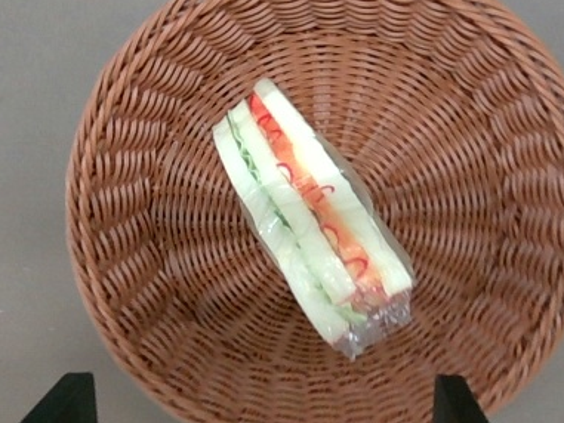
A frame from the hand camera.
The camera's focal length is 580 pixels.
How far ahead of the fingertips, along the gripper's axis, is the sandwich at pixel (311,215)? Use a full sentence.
The sandwich at pixel (311,215) lies ahead of the gripper tips, along the gripper axis, by 11.1 cm.
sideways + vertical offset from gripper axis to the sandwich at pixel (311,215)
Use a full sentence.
The end effector points straight at the sandwich at pixel (311,215) after shifting 1.3 cm right and 2.7 cm up.
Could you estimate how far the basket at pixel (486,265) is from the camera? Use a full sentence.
The z-distance from the camera to the basket at pixel (486,265) is 36.2 cm.
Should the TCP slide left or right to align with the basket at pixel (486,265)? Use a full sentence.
For alignment with the basket at pixel (486,265), the direction of travel is right.
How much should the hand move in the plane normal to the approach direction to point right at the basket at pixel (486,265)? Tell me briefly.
It's 12.3 cm right and 2.2 cm down.
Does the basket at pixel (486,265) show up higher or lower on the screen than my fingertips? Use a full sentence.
The basket at pixel (486,265) is higher in the image.
